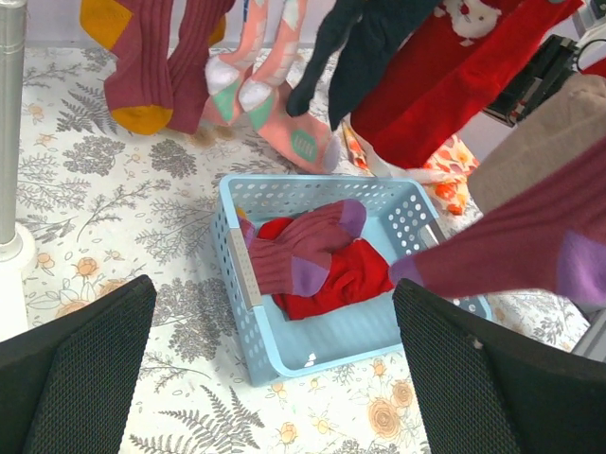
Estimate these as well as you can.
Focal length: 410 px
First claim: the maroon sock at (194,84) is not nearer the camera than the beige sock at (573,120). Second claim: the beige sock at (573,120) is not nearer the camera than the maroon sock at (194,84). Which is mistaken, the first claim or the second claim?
the second claim
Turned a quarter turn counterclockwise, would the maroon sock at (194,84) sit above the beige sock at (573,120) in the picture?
no
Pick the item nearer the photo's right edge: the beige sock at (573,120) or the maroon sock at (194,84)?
the beige sock
